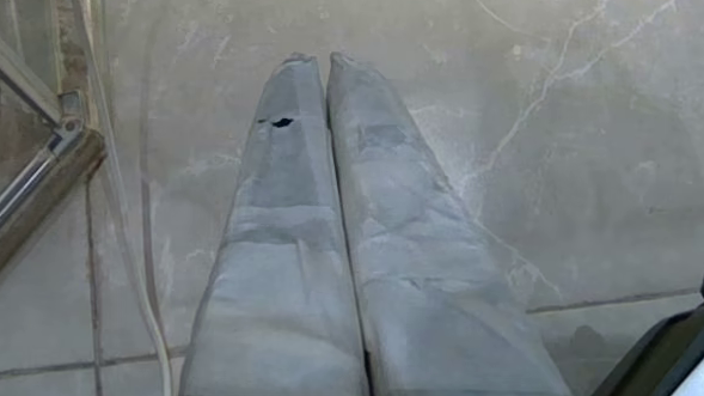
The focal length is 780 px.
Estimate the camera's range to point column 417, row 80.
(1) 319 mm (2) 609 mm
(2)

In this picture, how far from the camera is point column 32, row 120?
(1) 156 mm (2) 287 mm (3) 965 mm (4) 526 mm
(4)

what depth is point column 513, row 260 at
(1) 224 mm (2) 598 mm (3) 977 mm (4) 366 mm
(2)

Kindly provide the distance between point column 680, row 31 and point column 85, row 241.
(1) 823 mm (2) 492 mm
(2)

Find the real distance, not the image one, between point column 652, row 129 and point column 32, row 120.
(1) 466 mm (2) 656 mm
(1)

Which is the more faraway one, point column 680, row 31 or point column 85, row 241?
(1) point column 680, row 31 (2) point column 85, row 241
(1)

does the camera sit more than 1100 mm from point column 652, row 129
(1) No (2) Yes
(1)

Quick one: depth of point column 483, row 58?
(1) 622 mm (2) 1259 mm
(1)

